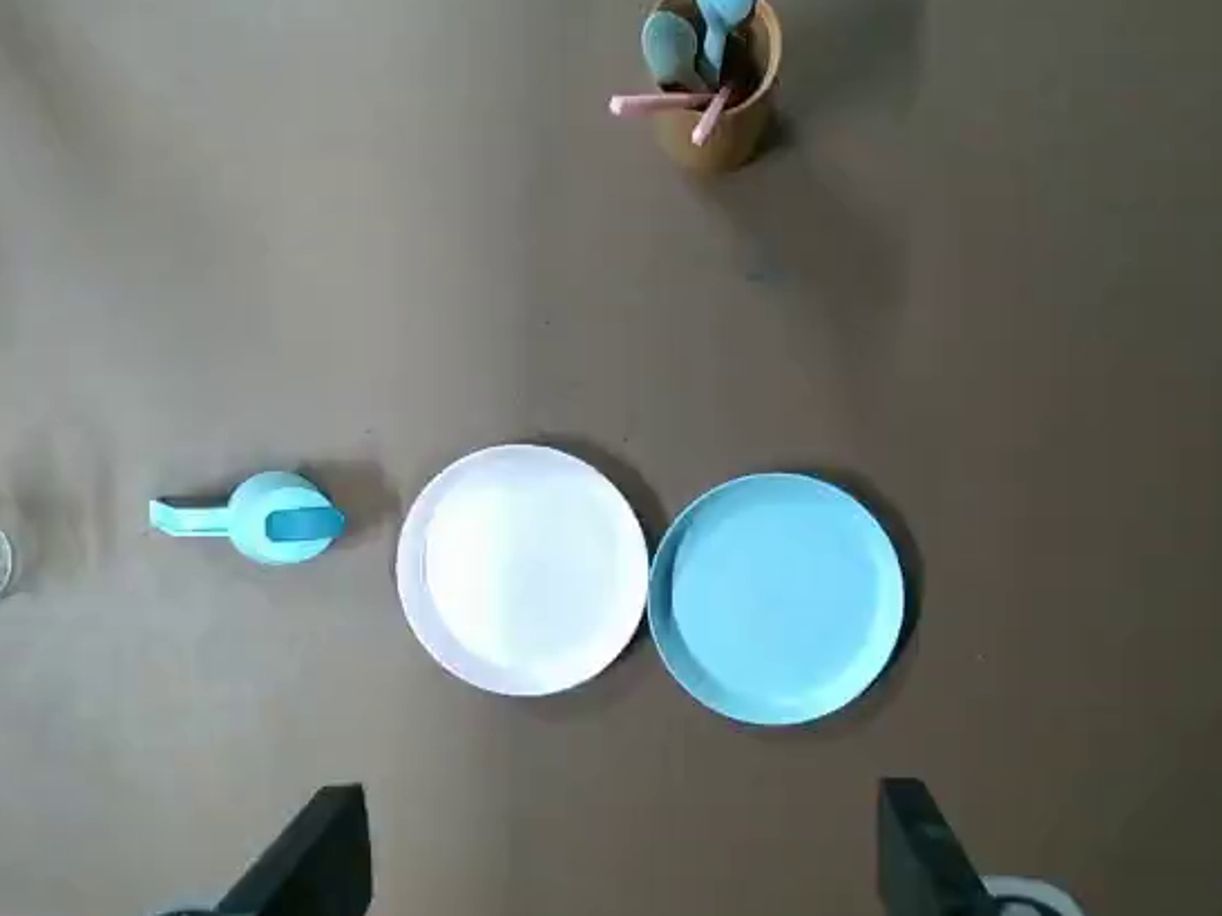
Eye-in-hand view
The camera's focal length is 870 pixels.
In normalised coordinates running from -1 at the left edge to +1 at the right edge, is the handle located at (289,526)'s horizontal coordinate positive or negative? negative
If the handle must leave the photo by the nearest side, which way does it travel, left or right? left
